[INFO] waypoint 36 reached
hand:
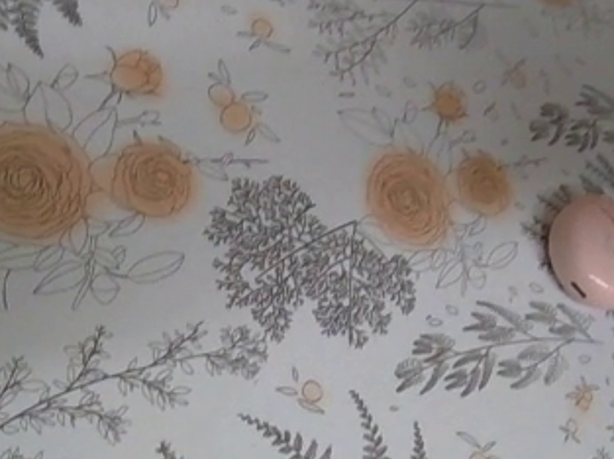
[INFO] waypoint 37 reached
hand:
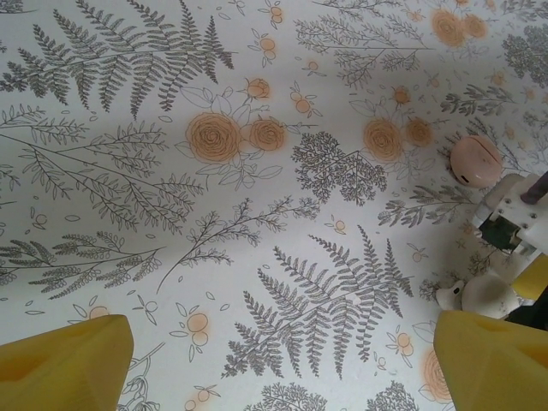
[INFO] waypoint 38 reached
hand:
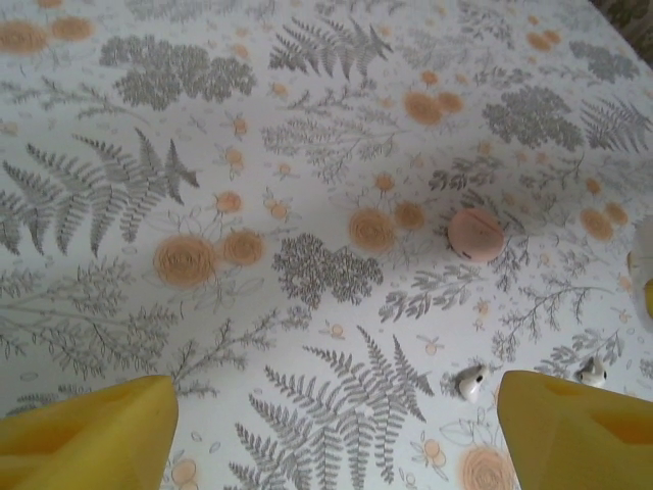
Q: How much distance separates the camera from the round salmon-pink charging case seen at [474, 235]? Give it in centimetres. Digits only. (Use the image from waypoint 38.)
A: 33.3
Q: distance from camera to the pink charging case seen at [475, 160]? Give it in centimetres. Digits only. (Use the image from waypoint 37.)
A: 29.3
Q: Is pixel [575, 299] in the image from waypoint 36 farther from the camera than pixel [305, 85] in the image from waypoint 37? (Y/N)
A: Y
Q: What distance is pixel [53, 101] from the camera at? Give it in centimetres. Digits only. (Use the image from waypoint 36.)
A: 24.9
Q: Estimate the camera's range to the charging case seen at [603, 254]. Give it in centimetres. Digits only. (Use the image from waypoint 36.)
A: 32.4
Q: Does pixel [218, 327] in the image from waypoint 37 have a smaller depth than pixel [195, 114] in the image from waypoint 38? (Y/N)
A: Y
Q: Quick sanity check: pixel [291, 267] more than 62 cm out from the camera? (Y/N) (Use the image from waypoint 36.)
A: N
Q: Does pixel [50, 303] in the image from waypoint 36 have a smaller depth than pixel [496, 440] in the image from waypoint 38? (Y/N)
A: Y
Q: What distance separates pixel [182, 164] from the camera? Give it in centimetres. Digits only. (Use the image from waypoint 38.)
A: 30.9
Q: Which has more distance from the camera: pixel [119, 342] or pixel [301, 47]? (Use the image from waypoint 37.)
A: pixel [301, 47]
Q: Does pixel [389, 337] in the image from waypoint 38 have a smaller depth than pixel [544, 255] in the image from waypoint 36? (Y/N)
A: Y
